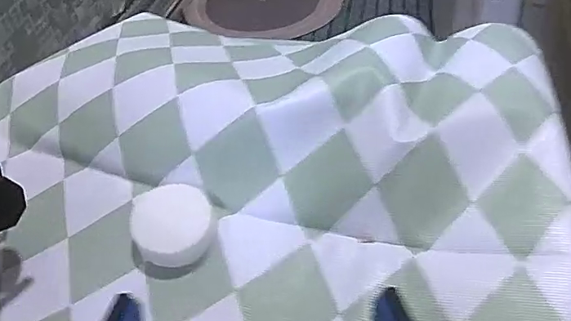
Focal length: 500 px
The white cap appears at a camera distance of 175 millimetres.
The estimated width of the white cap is 31 millimetres.
